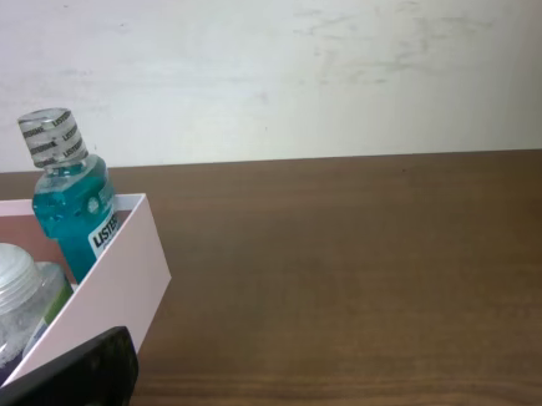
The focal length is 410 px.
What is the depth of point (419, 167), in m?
0.58
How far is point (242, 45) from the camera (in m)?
0.54
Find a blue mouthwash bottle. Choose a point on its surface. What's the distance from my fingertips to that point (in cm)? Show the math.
Where the fingertips would meet: pixel (328, 348), depth ≈ 9.5 cm
Blue mouthwash bottle: pixel (74, 191), depth ≈ 26.8 cm
Forward = object depth - fingertip depth = 26.8 - 9.5 = 17.3 cm
Right of the fingertips ≈ -17.0 cm
Down from the fingertips ≈ -4.1 cm
Distance = √(forward² + right² + down²) = √(17.3² + (-17.0)² + (-4.1)²) = 24.6 cm
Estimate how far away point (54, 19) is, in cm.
52.3
